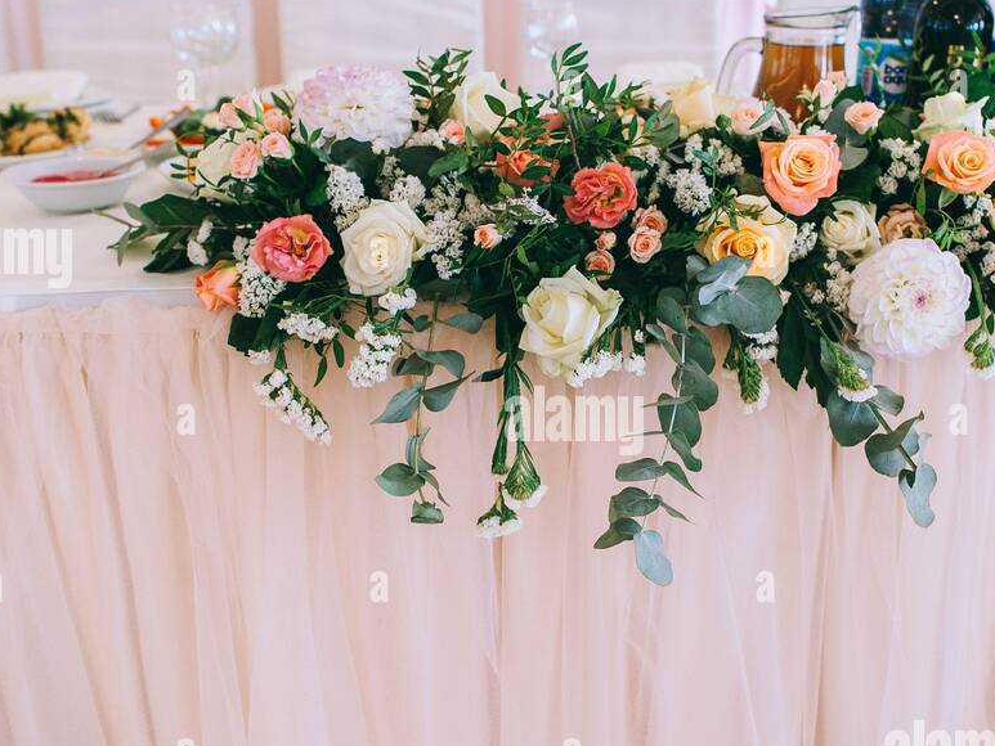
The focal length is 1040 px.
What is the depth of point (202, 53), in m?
1.601
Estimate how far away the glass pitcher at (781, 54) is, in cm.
102.9
